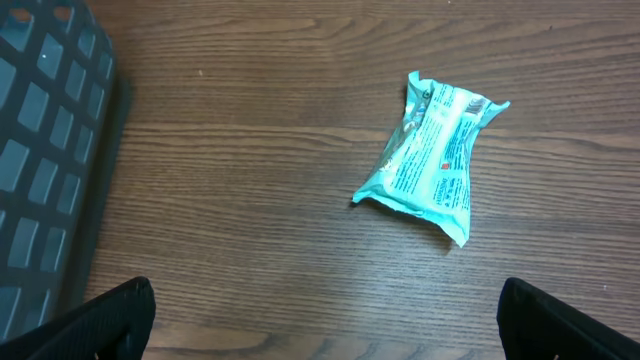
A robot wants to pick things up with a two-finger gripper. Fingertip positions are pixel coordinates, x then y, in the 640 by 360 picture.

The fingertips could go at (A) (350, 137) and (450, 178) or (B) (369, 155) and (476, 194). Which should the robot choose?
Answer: B

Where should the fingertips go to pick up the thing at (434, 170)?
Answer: [[379, 134], [477, 171]]

